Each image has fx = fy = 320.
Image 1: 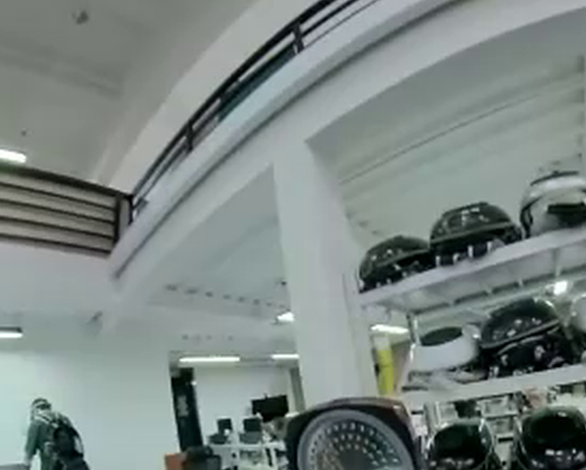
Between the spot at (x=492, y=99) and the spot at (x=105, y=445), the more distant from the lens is the spot at (x=105, y=445).
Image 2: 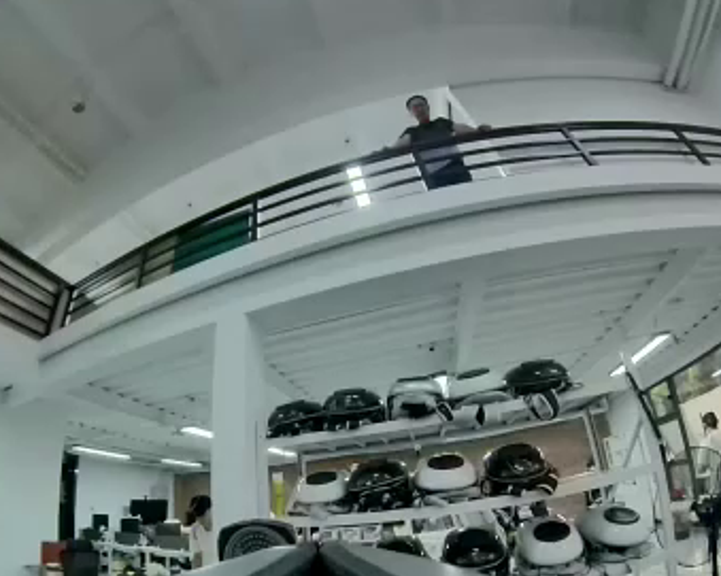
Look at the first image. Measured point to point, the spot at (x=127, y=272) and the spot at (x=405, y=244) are 2.61 metres apart.
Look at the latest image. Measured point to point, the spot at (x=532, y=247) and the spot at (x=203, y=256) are 2.44 metres apart.
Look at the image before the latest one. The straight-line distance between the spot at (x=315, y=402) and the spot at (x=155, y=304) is 2.68 metres.
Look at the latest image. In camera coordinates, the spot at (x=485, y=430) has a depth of 1.91 metres.
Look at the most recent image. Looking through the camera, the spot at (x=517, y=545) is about 1.21 metres away.
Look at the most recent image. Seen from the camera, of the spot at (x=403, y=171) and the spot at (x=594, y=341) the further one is the spot at (x=594, y=341).
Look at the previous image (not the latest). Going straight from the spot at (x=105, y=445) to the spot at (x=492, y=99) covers 5.08 metres.
